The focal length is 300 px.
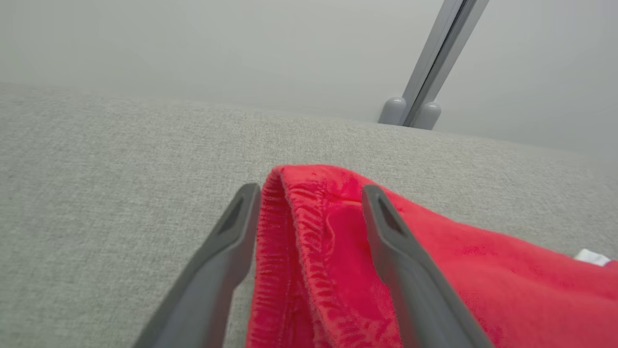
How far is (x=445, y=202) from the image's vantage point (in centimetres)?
21.6

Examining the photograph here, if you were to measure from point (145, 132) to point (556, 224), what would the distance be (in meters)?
0.311

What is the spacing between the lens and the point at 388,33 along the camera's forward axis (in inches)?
18.66

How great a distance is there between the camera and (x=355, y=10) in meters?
0.453

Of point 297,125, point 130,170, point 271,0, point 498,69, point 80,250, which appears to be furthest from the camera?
point 498,69

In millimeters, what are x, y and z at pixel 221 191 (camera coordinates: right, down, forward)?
(-55, 11, 196)

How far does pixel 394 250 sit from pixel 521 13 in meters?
0.547

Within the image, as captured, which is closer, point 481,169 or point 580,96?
point 481,169

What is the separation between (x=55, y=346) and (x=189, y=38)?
0.483 metres

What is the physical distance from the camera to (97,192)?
184mm

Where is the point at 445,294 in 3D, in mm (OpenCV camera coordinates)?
(30, 26, 65)

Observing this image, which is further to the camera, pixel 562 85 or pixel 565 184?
pixel 562 85

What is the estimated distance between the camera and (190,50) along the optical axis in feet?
1.675

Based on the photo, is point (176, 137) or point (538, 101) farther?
point (538, 101)

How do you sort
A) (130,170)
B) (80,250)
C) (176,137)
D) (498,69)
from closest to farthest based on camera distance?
1. (80,250)
2. (130,170)
3. (176,137)
4. (498,69)

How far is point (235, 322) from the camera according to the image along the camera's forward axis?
13.2cm

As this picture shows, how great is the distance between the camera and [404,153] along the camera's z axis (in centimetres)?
25.7

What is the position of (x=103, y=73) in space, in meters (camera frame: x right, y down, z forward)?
(-0.369, -0.181, 0.551)

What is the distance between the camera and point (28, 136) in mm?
214

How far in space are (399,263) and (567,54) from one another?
621 mm

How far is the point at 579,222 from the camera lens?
21.6 centimetres

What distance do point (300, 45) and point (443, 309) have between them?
0.495 m

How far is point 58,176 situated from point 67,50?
480mm
